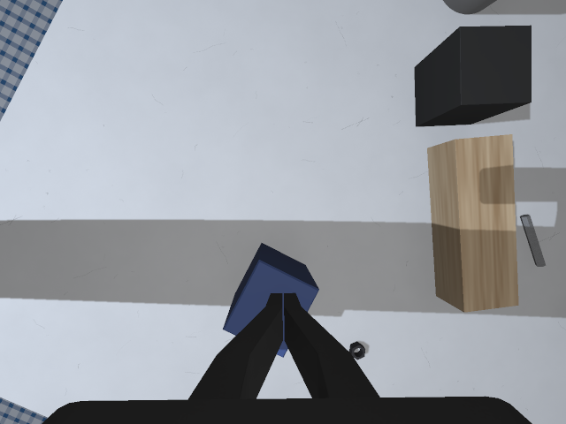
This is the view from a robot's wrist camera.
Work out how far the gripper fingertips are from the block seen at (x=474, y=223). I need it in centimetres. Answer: 17.3cm.
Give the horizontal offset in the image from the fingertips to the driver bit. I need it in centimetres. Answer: Right: 24.4cm.
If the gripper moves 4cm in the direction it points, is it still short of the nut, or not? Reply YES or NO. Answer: YES.
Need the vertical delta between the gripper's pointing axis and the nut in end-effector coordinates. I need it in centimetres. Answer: Down: 7.8cm.
